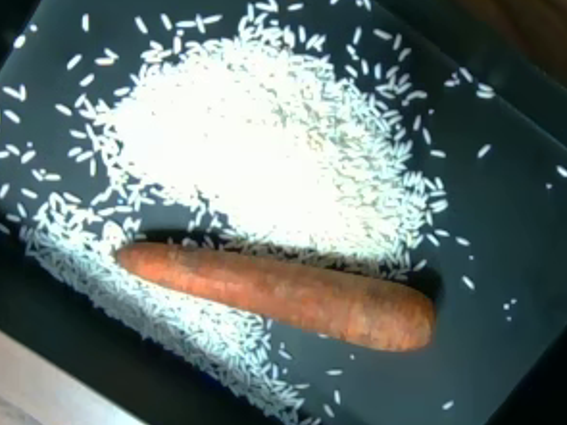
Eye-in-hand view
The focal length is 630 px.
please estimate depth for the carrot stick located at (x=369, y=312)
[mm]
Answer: approximately 241 millimetres
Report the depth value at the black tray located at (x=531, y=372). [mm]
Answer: approximately 269 millimetres
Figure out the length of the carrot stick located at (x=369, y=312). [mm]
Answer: approximately 126 millimetres
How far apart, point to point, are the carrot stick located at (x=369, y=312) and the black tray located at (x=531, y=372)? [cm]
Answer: approximately 8.0 centimetres
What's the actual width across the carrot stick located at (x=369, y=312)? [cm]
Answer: approximately 2.1 centimetres
